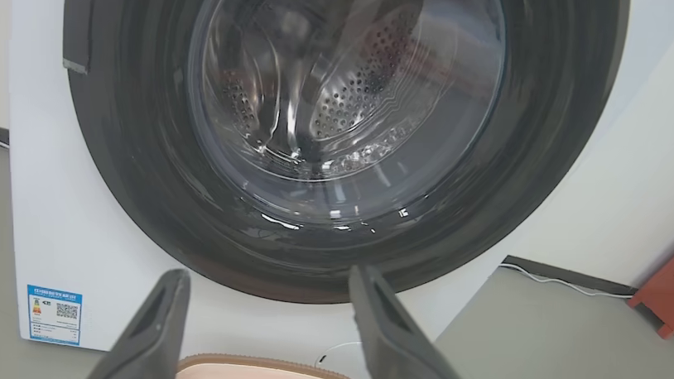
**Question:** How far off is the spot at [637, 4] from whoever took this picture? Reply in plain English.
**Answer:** The spot at [637, 4] is at a depth of 43.1 centimetres.

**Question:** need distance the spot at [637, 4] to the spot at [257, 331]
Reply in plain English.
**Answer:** distance from the spot at [637, 4] to the spot at [257, 331] is roughly 56.3 centimetres

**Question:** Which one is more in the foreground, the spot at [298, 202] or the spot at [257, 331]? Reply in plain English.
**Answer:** Of the spot at [298, 202] and the spot at [257, 331], the camera is closer to the spot at [298, 202].

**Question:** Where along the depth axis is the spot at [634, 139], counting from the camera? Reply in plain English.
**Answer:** From the viewpoint of this photo, the spot at [634, 139] is 107.7 centimetres away.

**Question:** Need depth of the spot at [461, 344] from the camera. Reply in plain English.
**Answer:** From the lens, the spot at [461, 344] is about 90.1 centimetres away.

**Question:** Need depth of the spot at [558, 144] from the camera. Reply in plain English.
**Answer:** The camera depth at the spot at [558, 144] is 44.2 centimetres.

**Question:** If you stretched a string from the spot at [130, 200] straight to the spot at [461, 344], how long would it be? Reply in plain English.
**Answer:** Measured point to point, the spot at [130, 200] and the spot at [461, 344] are 77.7 centimetres apart.

